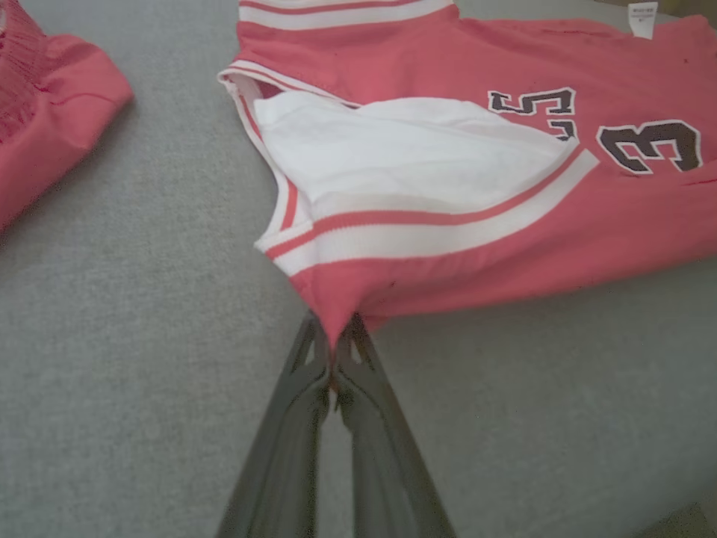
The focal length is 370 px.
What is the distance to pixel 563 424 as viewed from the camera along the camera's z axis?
0.166 meters

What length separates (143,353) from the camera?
0.430 ft

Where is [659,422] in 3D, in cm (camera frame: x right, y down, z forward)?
(14.3, 7.3, 18.1)

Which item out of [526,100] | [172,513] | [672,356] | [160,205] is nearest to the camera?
[172,513]

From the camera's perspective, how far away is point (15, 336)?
0.122m

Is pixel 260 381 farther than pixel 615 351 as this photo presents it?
No

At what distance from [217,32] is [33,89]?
13.3 centimetres

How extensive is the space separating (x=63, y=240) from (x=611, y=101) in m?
0.339

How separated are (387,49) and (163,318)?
0.214m

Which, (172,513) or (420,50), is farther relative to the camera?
(420,50)

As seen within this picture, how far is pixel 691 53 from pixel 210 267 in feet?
1.445

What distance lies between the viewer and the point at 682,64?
311 mm

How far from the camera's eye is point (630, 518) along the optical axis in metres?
0.171

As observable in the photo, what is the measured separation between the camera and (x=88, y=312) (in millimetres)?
132

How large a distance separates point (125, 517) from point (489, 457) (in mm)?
135

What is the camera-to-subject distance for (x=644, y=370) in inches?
7.33

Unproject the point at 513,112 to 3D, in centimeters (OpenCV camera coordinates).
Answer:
(9.6, -9.8, 23.3)

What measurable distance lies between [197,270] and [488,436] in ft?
0.454

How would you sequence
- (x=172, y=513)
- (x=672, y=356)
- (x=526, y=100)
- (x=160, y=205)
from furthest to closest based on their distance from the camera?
1. (x=526, y=100)
2. (x=672, y=356)
3. (x=160, y=205)
4. (x=172, y=513)

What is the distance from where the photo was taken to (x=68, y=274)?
13.6 cm

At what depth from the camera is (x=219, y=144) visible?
184 mm

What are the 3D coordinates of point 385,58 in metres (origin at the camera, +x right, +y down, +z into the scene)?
(0.017, -0.135, 0.231)

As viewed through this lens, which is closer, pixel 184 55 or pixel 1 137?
pixel 1 137
